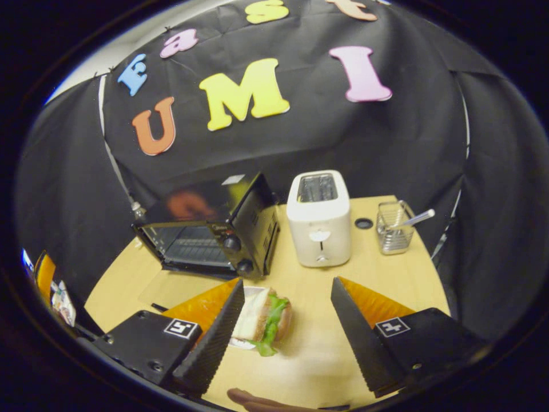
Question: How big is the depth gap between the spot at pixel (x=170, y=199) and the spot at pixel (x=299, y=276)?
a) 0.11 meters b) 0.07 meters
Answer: a

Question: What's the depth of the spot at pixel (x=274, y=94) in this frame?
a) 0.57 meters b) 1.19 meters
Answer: a

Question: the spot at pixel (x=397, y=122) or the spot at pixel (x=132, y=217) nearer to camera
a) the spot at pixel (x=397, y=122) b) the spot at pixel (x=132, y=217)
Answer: a

